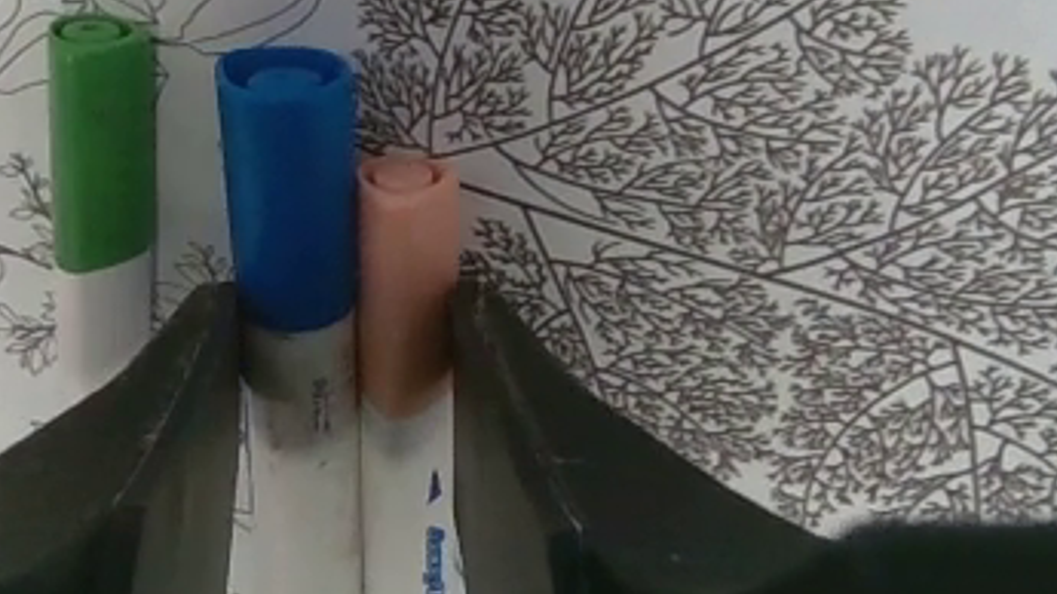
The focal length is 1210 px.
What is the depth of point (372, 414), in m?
0.148
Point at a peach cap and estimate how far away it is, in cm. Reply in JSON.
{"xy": [405, 209], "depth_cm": 13.6}
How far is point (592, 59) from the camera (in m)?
0.134
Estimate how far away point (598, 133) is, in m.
0.138
